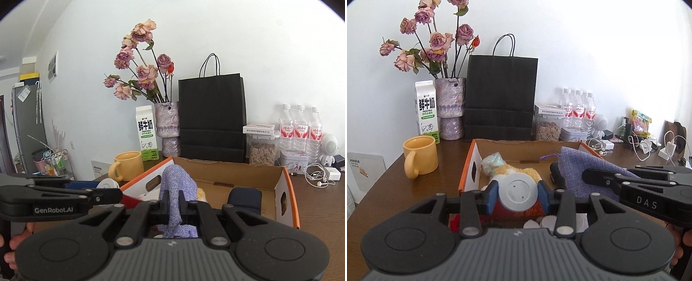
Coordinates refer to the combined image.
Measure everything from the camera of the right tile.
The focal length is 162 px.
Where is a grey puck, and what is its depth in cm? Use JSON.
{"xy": [518, 192], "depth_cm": 14.3}
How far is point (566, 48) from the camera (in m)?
0.60
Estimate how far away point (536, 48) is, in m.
0.60
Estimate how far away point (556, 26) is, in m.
0.56
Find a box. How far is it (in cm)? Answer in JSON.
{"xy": [468, 173], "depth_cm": 28.6}
